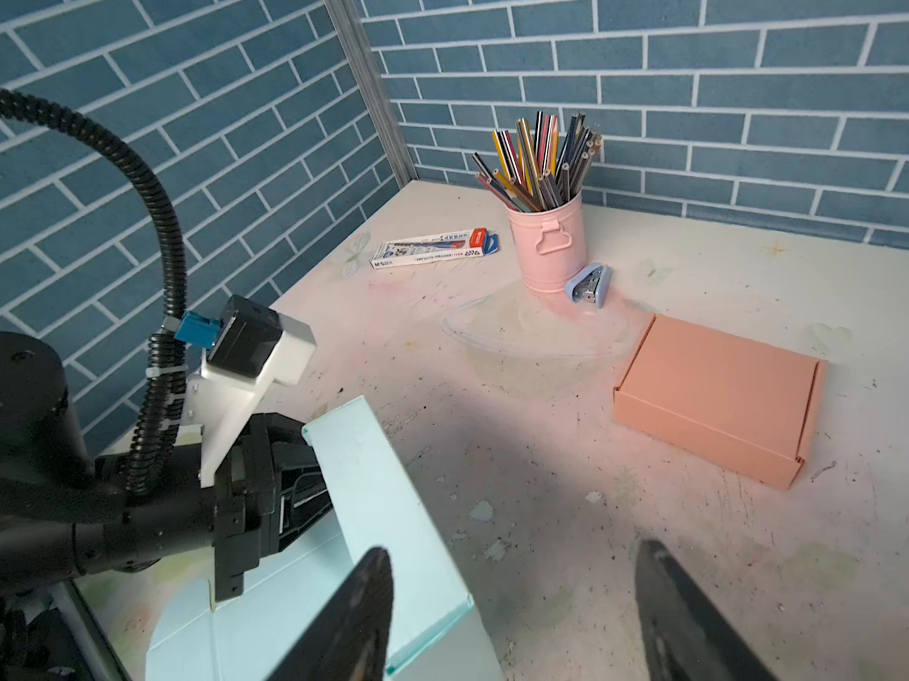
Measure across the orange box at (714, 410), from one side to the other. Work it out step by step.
Real span ≈ 11.1 cm
Edges: (700, 455), (739, 337)
Apparent span = sqrt((739 - 700)^2 + (455 - 337)^2) = 124 px
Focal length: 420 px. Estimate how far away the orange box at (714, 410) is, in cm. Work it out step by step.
Distance from the camera = focal length * real span / apparent span = 420 * 11.1 / 124 = 37.6 cm
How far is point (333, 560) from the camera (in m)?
0.288
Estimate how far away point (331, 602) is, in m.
0.075
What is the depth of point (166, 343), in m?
0.214
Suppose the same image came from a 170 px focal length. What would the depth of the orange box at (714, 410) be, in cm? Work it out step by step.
Distance from the camera = focal length * real span / apparent span = 170 * 11.1 / 124 = 15.2 cm
